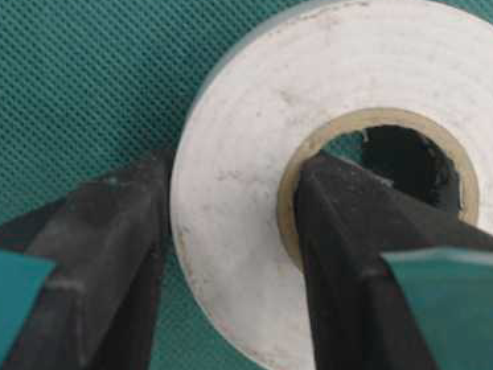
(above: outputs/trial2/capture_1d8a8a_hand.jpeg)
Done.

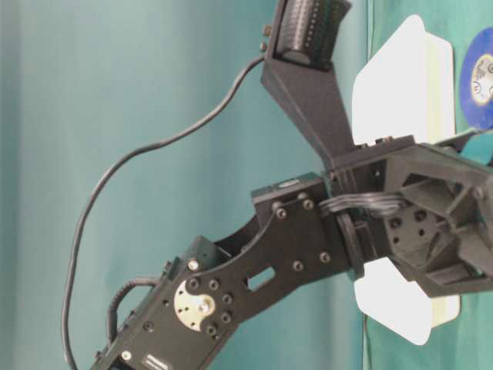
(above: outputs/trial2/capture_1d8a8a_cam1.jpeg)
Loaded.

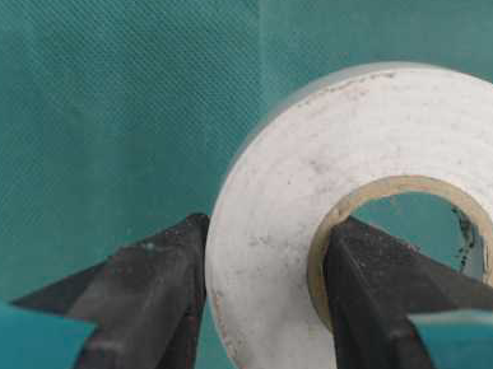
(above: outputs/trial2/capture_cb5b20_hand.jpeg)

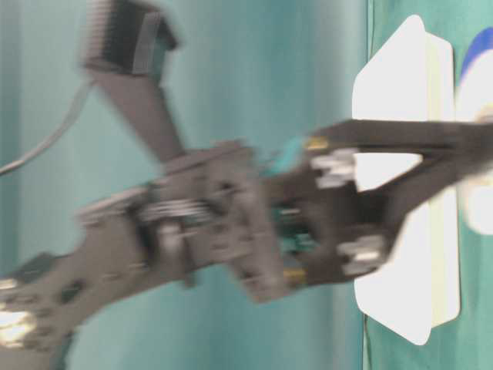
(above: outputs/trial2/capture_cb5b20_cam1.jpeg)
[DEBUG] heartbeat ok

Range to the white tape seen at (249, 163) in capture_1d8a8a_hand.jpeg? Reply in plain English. In camera coordinates, the white tape seen at (249, 163) in capture_1d8a8a_hand.jpeg has a depth of 13.0 cm.
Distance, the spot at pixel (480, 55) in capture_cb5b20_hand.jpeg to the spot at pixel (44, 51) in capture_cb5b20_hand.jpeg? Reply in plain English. From the spot at pixel (480, 55) in capture_cb5b20_hand.jpeg to the spot at pixel (44, 51) in capture_cb5b20_hand.jpeg it is 13.0 cm.
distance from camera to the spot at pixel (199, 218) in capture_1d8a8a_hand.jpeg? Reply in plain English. Looking through the camera, the spot at pixel (199, 218) in capture_1d8a8a_hand.jpeg is about 13.2 cm away.
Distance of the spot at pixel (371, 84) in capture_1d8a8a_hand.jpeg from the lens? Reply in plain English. Looking through the camera, the spot at pixel (371, 84) in capture_1d8a8a_hand.jpeg is about 12.6 cm away.
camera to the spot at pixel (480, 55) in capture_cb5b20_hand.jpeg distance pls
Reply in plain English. The camera sees the spot at pixel (480, 55) in capture_cb5b20_hand.jpeg at a depth of 24.6 cm.
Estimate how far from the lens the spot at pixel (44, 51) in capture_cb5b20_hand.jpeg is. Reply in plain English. The depth of the spot at pixel (44, 51) in capture_cb5b20_hand.jpeg is 24.0 cm.
